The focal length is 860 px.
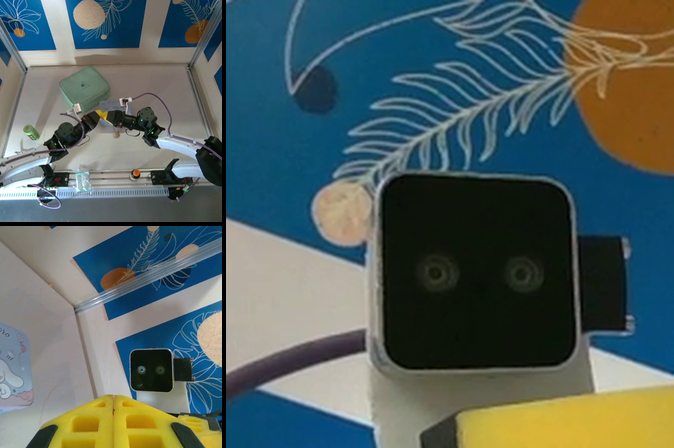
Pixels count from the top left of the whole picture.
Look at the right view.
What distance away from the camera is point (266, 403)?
723 mm

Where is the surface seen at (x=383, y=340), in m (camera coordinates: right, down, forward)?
(-0.013, 0.023, 0.174)

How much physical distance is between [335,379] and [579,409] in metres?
0.631

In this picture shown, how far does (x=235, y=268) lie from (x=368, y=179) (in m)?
0.127

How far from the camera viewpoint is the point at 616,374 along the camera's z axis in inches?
26.45

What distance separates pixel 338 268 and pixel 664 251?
257mm

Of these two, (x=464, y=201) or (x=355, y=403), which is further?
(x=355, y=403)

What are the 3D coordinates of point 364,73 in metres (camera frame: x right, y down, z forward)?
(-0.061, -0.112, 0.686)

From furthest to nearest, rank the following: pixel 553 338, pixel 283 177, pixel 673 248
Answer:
pixel 283 177, pixel 673 248, pixel 553 338

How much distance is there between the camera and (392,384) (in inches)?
6.96

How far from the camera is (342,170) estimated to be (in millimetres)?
695

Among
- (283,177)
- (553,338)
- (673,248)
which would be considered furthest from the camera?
(283,177)

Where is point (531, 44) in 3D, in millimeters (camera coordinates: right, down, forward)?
(63, -134, 664)

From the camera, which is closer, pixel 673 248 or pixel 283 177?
pixel 673 248

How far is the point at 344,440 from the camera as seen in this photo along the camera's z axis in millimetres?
716

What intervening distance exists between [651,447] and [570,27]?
59.7 cm

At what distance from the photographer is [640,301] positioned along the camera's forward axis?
0.664 meters

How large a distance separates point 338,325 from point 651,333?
24.9 cm

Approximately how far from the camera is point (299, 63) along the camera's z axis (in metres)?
0.693

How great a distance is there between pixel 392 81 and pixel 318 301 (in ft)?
0.592

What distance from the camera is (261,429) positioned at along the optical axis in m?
0.726

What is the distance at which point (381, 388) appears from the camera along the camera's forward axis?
178mm
